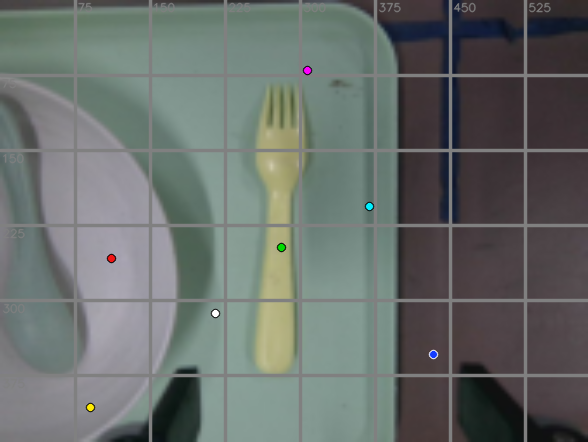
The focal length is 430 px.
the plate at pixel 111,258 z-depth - 22.9 centimeters
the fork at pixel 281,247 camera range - 23.4 centimeters
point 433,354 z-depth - 24.8 centimeters
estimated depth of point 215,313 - 23.8 centimeters
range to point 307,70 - 22.5 centimeters
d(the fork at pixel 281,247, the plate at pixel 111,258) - 9.2 centimeters
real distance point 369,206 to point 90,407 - 19.2 centimeters
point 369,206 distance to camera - 23.5 centimeters
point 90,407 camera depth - 23.8 centimeters
